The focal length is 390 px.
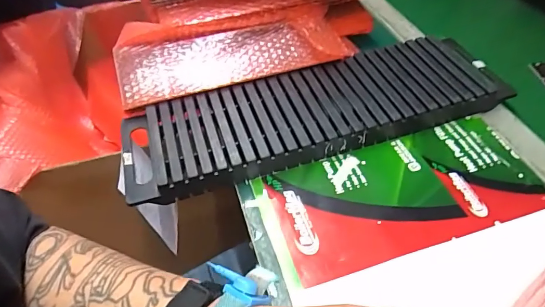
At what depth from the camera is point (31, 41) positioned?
0.91 metres

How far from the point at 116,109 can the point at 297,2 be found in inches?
29.50

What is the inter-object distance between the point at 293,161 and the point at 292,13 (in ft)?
0.72

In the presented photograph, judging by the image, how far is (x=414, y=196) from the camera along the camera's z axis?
405 mm

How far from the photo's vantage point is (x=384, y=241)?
14.60 inches

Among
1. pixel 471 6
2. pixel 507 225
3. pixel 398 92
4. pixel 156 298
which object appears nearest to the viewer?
pixel 156 298

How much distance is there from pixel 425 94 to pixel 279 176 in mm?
198

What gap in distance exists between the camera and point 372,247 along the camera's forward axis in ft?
1.20

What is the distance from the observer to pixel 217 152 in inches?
16.72

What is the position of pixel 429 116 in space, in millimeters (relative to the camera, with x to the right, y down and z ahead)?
(183, -43, 457)

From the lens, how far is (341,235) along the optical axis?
378 mm

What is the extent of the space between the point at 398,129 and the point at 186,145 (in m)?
0.24

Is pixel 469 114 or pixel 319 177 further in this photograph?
pixel 469 114

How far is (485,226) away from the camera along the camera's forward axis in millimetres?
376

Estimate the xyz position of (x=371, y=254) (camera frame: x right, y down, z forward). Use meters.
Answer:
(0.091, 0.093, 0.362)

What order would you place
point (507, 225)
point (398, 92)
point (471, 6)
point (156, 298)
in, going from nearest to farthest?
point (156, 298) < point (507, 225) < point (398, 92) < point (471, 6)

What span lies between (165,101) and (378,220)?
28.4 cm

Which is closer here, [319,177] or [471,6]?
[319,177]

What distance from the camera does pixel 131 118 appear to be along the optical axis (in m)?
0.48

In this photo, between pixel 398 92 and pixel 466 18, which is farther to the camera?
pixel 466 18

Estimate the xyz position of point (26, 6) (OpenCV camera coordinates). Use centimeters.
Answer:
(-66.4, -39.6, 105.6)

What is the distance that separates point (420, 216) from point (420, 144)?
0.10 meters

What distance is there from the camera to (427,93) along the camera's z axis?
1.521ft
